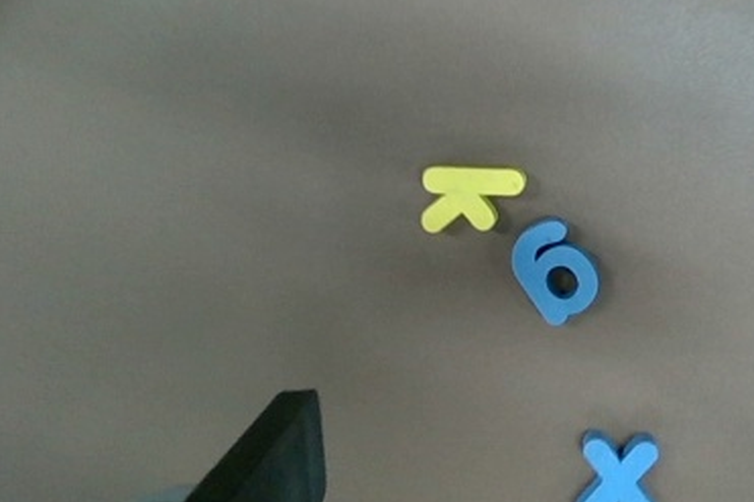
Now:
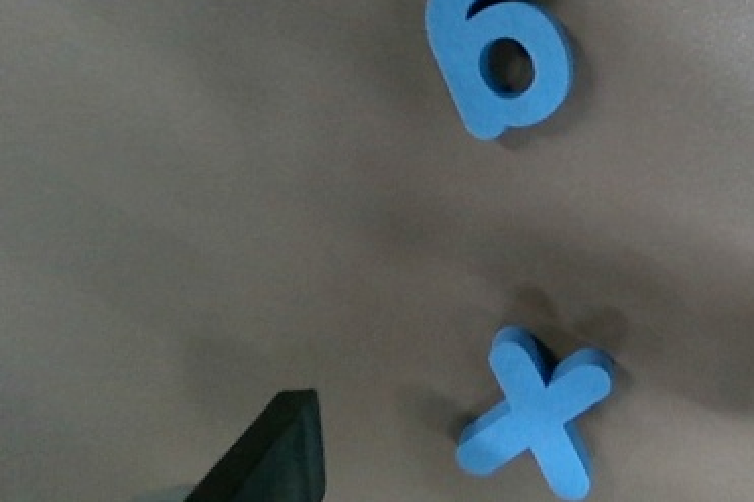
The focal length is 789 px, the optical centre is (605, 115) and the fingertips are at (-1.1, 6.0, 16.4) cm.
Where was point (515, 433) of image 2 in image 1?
[607, 496]
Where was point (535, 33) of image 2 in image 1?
[574, 260]
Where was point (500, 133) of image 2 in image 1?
[565, 319]
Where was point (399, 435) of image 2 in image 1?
out of view
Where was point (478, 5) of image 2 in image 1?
[540, 251]
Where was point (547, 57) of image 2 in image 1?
[583, 272]
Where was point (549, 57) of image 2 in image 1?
[584, 272]
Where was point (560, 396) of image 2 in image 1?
[630, 466]
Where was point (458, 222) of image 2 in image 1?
[548, 374]
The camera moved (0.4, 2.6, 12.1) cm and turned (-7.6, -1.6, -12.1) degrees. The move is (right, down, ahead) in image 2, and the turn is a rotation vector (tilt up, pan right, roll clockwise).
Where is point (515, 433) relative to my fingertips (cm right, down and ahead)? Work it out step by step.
In image 1: (607, 496)
Lens distortion: small
With the camera's turn undone = (607, 496) rotated by (7.6, 1.6, 12.1) degrees = (563, 369)
Parallax in y = 369 - 433 = -64 px
Pixels from centre = 369 - 115 = 254 px
Depth = (focal length × move down - pixels from centre × move ahead) / parallax = (789 × 2.6 - 254 × 12.1) / (-64) = (2051.4 - 3073.4) / (-64) = -1022 / (-64) = 16.0 cm
Right of the camera = (x - centre x) × depth / focal length = (515 - 605) × 16.0 / 789 = -1.8 cm
Down from the camera = (y - centre y) × depth / focal length = (433 - 115) × 16.0 / 789 = 6.4 cm
Offset = (right, down, depth) - fingertips = (-1.8, 6.4, 16.0) - (-1.1, 6.0, 16.4) = (-0.7, 0.4, -0.4) cm
Between the fingers? yes
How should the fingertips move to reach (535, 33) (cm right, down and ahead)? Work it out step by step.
In image 1: (574, 260)
Lens distortion: small
With the camera's turn undone = (574, 260) rotated by (7.6, 1.6, 12.1) degrees = (578, 147)
Parallax in y = 147 - 33 = 114 px
Pixels from centre = 147 - 115 = 32 px
Depth = (focal length × move down - pixels from centre × move ahead) / parallax = (789 × 2.6 - 32 × 12.1) / 114 = (2051.4 - 387.2) / 114 = 1664.2 / 114 = 14.6 cm
Right of the camera = (x - centre x) × depth / focal length = (535 - 605) × 14.6 / 789 = -1.3 cm
Down from the camera = (y - centre y) × depth / focal length = (33 - 115) × 14.6 / 789 = -1.5 cm
Offset = (right, down, depth) - fingertips = (-1.3, -1.5, 14.6) - (-1.1, 6.0, 16.4) = (-0.2, -7.5, -1.8) cm
Between the fingers? no
